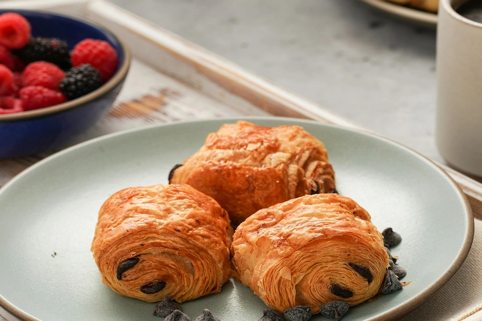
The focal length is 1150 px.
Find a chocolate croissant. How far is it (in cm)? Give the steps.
Location: (257, 167)
Opposite edges: (170, 172), (329, 163)
Size in pixels = √((329 - 170)² + (172 - 163)²) = 159 px
True size ≈ 7.2 cm
Depth = focal length · true size / size in pixels = 1150 · 7.2 / 159 = 52.1 cm
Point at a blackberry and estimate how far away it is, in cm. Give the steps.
Location: (45, 52)
Opposite edges: (13, 50), (69, 54)
Size in pixels = √((69 - 13)² + (54 - 50)²) = 56 px
True size ≈ 3.2 cm
Depth = focal length · true size / size in pixels = 1150 · 3.2 / 56 = 65.7 cm
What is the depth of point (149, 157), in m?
0.58
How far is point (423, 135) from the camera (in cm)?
77.6
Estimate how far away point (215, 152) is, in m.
0.53
